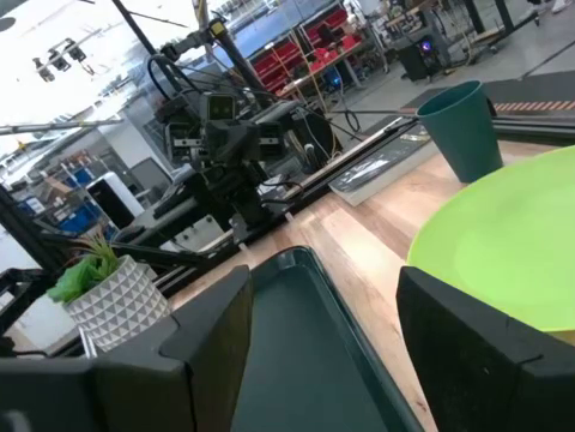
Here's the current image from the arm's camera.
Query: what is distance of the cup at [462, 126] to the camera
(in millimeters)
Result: 459 mm
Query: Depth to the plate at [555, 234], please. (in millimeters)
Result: 333 mm
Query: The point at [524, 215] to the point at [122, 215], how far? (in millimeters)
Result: 1844 mm
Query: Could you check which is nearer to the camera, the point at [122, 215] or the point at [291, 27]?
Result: the point at [122, 215]
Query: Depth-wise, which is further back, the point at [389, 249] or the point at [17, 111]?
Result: the point at [17, 111]
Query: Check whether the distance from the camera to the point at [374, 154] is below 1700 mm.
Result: yes
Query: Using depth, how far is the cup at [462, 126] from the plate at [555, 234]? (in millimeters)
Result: 177 mm
